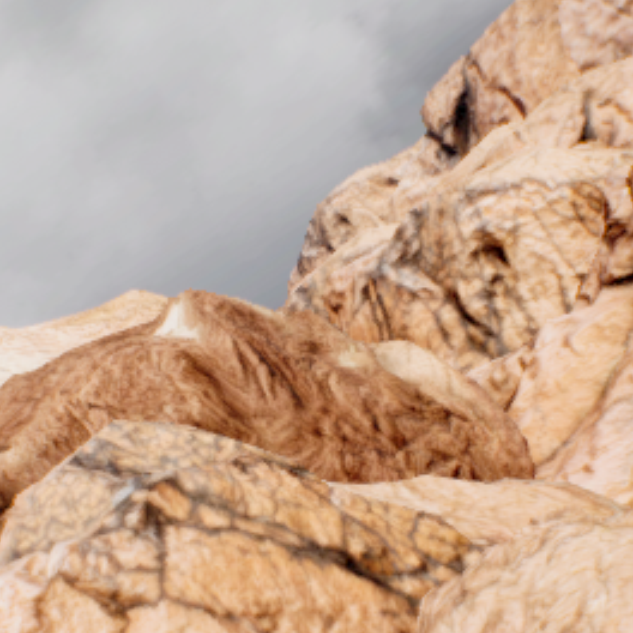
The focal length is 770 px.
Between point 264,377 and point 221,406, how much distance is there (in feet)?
5.65

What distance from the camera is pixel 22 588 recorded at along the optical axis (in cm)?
1091

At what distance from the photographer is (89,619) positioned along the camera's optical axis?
10.5m

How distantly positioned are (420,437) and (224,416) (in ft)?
22.5

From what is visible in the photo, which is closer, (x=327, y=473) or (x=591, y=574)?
(x=591, y=574)

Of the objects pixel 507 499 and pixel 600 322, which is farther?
pixel 600 322

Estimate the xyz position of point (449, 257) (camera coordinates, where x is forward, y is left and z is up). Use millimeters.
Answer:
(46550, -7867, 3209)

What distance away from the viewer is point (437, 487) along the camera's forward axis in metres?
21.0

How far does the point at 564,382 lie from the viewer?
1215 inches

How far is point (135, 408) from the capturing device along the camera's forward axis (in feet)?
58.9

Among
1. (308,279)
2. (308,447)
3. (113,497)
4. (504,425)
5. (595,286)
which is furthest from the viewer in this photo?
(308,279)

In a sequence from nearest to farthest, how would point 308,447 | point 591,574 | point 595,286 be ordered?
point 591,574
point 308,447
point 595,286

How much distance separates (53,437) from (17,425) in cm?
142

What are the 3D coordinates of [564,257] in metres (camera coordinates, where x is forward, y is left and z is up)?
(43.79, -13.78, 2.99)

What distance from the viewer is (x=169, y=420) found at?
17652 millimetres

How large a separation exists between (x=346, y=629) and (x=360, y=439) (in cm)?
905

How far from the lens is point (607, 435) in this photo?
27.0 metres

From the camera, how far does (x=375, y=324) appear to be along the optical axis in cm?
5174

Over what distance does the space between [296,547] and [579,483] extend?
15792 millimetres

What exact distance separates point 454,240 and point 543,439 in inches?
756

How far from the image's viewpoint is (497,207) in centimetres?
4590

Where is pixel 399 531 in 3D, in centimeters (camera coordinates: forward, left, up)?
(1457, -160, -422)
